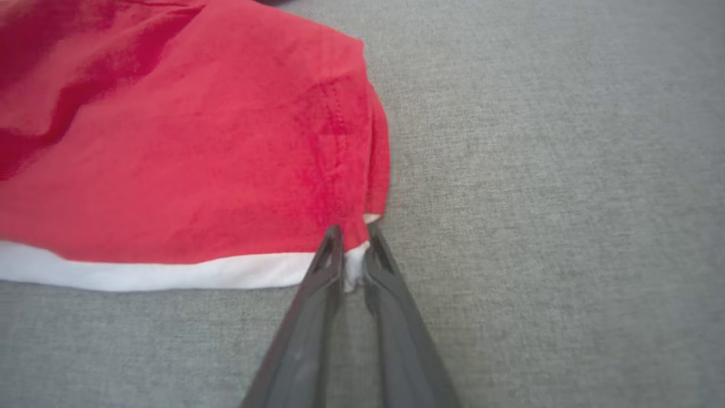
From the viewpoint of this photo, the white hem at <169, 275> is 0.10 meters away.
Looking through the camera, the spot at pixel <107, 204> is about 0.12 meters away.
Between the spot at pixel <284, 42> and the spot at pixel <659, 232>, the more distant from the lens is the spot at pixel <284, 42>.
